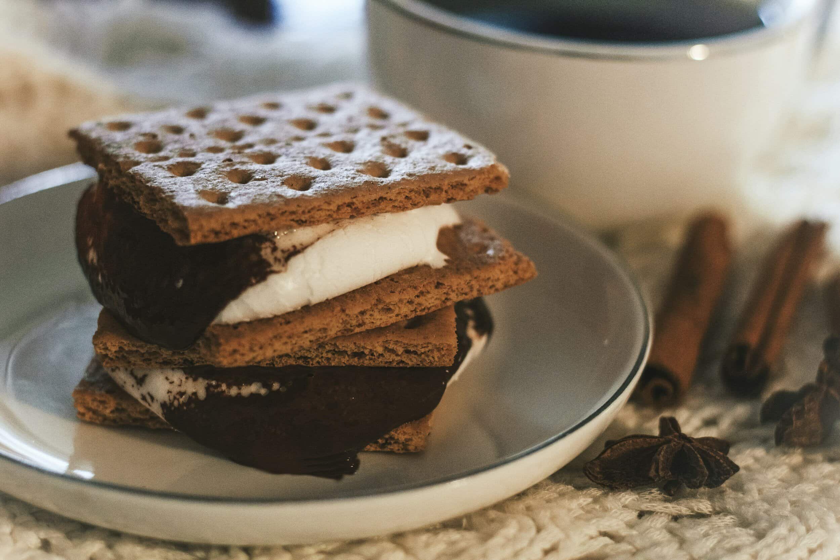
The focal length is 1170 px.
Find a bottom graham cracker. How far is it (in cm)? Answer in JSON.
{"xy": [133, 413], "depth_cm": 18.9}
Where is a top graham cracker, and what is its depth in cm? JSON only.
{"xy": [285, 161], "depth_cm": 19.4}
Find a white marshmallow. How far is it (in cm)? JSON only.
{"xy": [343, 260], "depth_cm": 18.9}
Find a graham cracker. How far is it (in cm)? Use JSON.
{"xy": [369, 300], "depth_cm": 19.0}
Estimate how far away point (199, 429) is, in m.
0.183
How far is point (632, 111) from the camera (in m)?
0.239
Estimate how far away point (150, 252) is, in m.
0.190
